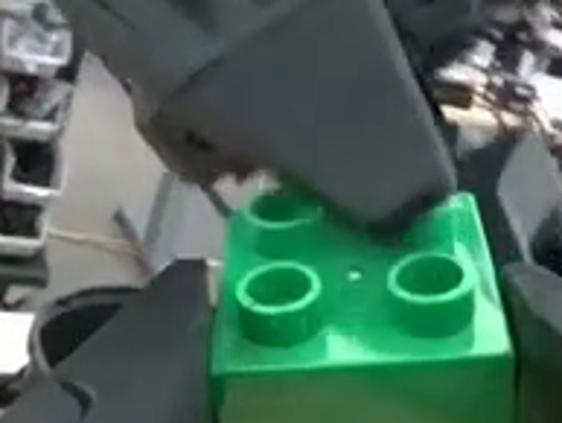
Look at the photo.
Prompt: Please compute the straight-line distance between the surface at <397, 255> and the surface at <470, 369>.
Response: 0.02 m

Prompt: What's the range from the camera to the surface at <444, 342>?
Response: 0.10 m

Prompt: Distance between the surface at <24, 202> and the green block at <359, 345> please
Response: 2.35 m

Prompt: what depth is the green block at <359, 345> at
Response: 0.10 m

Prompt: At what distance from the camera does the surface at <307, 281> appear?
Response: 0.10 m

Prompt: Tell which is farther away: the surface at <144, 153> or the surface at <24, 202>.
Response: the surface at <144, 153>

